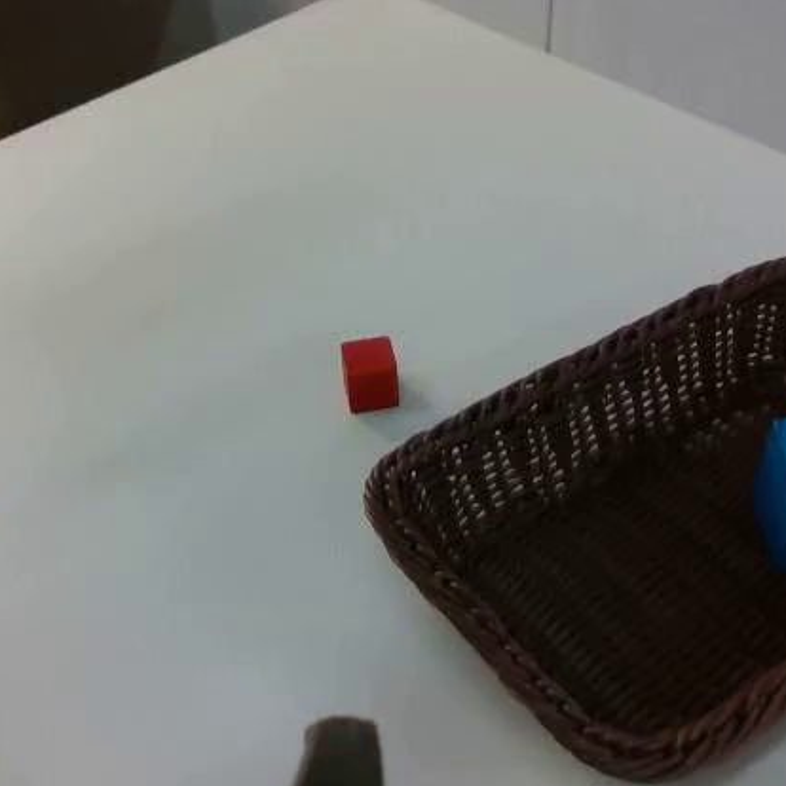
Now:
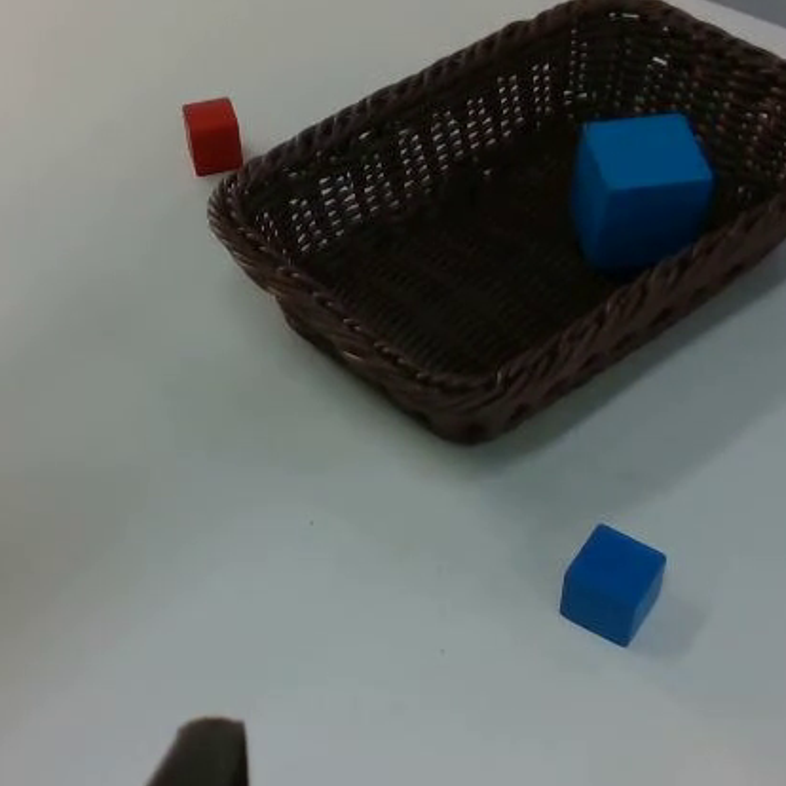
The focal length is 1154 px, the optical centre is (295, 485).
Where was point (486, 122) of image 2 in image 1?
[662, 389]
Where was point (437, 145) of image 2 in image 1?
[608, 414]
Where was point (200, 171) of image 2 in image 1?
[355, 410]
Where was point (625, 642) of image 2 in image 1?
out of view
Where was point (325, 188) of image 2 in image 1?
[487, 463]
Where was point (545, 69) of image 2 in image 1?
[729, 334]
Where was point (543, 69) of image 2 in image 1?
[727, 334]
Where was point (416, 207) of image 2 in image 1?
[583, 476]
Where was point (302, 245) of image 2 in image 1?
[459, 520]
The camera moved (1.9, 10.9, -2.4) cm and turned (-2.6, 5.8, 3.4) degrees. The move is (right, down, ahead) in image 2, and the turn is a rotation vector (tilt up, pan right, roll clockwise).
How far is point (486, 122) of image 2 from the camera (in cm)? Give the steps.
Same point in image 1: (662, 389)
Lens distortion: small
Corrected for the turn = (662, 389) rotated by (2.6, -5.8, -3.4) degrees = (531, 321)
Parallax in y = 321 - 122 = 199 px
Pixels from centre = 321 - 485 = -164 px
Depth = (focal length × move down - pixels from centre × move ahead) / parallax = (1154 × 10.9 - (-164) × (-2.4)) / 199 = (12578.6 - 393.6) / 199 = 12185 / 199 = 61.2 cm
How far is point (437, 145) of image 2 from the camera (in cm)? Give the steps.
Same point in image 1: (608, 414)
Lens distortion: small
Corrected for the turn = (608, 414) rotated by (2.6, -5.8, -3.4) degrees = (480, 349)
Parallax in y = 349 - 145 = 204 px
Pixels from centre = 349 - 485 = -136 px
Depth = (focal length × move down - pixels from centre × move ahead) / parallax = (1154 × 10.9 - (-136) × (-2.4)) / 204 = (12578.6 - 326.4) / 204 = 12252.2 / 204 = 60.1 cm
